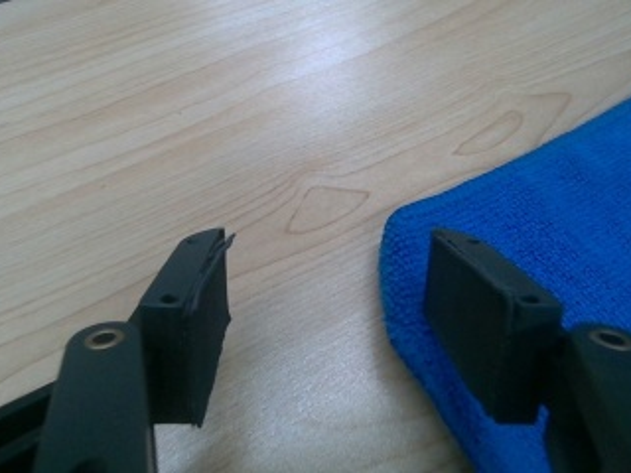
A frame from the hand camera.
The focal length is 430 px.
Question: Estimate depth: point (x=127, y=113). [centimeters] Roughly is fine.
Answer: roughly 16 cm

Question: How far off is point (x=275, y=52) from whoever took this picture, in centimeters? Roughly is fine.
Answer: roughly 19 cm

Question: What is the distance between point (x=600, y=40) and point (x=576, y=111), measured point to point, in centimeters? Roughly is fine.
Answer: roughly 5 cm

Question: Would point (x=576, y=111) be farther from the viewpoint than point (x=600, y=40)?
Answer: no

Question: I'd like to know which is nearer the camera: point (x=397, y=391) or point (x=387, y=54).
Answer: point (x=397, y=391)

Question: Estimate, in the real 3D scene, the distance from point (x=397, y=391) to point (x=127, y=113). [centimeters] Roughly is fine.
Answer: roughly 14 cm

